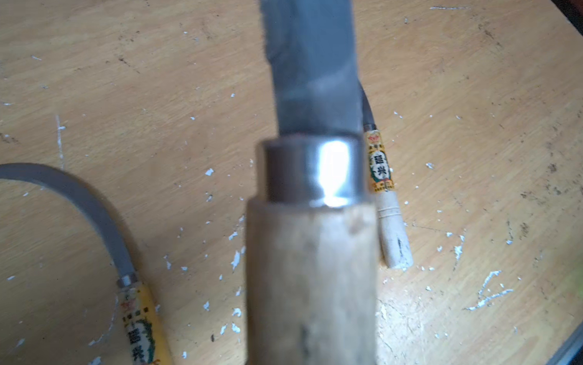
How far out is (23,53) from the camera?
0.265 metres

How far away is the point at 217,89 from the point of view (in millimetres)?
274

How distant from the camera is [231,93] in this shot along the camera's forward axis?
0.901 ft

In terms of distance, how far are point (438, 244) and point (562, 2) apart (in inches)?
17.30

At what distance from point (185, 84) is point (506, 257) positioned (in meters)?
0.374

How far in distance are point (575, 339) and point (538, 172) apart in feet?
0.537

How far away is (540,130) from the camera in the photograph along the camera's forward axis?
11.96 inches

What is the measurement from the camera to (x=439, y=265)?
25.0 centimetres

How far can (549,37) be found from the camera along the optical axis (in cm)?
34.5

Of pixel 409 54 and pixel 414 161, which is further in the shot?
pixel 409 54

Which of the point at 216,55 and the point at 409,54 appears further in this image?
the point at 409,54

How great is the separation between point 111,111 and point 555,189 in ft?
1.603

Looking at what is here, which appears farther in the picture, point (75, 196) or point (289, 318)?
point (75, 196)

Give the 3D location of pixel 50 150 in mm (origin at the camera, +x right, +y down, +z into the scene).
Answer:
(-217, -27, 244)

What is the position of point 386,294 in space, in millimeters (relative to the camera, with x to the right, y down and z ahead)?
(89, 98, 238)

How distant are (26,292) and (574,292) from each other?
50.7 cm

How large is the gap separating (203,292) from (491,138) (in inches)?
13.70

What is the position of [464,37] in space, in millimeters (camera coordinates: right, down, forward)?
(231, -180, 328)

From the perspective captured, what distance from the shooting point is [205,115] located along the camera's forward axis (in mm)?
266

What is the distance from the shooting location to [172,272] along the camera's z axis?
22.8 cm

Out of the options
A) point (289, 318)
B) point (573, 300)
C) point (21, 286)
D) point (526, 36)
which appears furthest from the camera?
point (526, 36)

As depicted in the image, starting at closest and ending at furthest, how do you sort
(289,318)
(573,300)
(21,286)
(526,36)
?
1. (289,318)
2. (21,286)
3. (573,300)
4. (526,36)

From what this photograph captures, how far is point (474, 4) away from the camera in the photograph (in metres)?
0.345
